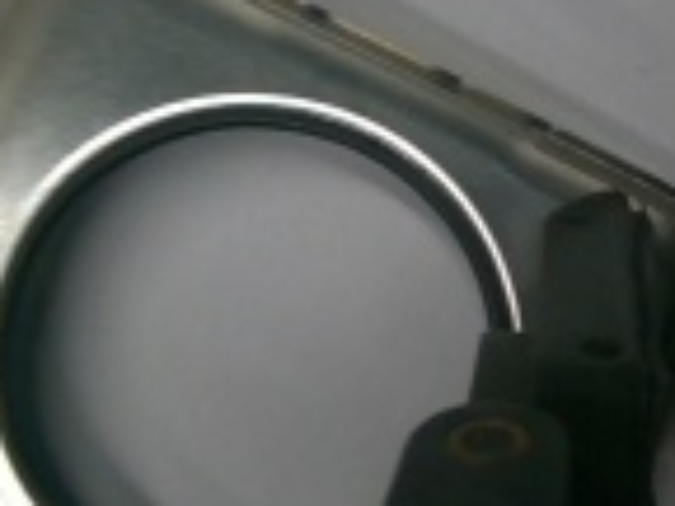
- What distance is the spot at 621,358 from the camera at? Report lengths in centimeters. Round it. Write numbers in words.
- Seven centimetres.
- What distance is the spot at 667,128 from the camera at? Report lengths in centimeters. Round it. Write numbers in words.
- Eleven centimetres.
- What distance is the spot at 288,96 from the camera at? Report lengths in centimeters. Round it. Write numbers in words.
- Twelve centimetres.
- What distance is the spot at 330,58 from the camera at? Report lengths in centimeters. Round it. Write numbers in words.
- Twelve centimetres.
